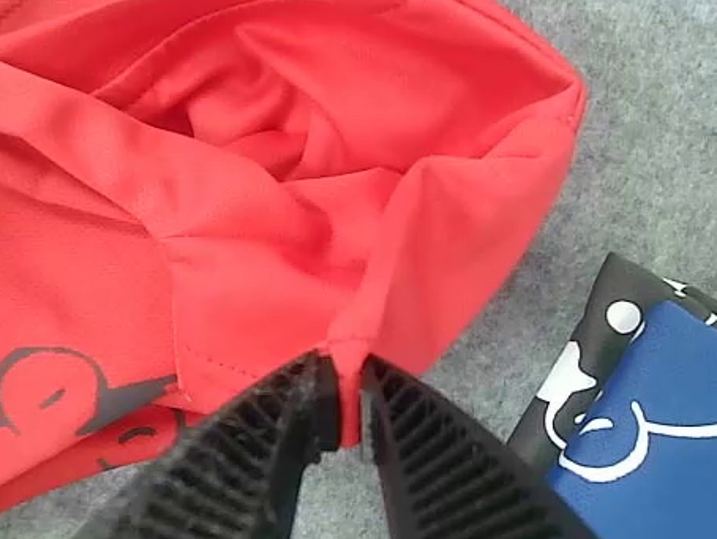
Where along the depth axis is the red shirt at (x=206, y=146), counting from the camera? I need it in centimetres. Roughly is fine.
Roughly 20 cm.

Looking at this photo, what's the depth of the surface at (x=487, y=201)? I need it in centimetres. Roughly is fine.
Roughly 17 cm.

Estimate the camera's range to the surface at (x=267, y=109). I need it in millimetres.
Roughly 210 mm.

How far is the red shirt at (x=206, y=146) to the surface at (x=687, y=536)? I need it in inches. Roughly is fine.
Roughly 7 in.

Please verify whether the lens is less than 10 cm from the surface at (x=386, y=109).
Nope.

